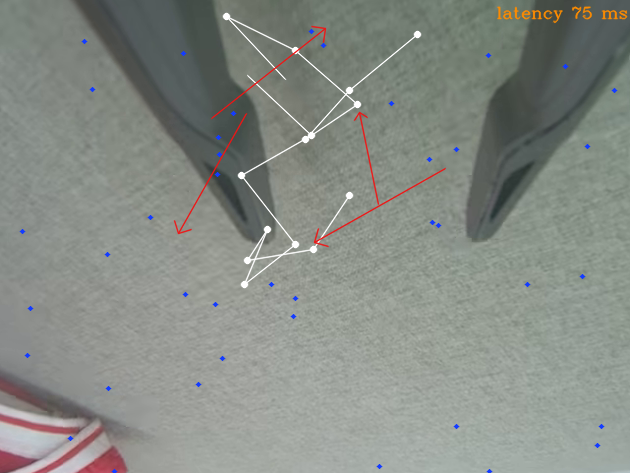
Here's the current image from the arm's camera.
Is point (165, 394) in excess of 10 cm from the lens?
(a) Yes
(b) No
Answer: a
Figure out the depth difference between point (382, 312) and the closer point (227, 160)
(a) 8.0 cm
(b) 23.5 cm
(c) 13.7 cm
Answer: a
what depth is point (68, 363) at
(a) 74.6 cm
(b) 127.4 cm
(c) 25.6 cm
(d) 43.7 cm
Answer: c
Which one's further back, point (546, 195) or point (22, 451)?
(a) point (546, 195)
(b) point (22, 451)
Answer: b
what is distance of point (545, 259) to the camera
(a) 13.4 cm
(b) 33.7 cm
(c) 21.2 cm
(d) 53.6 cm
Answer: a
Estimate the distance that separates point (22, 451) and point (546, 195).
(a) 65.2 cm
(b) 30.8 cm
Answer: b
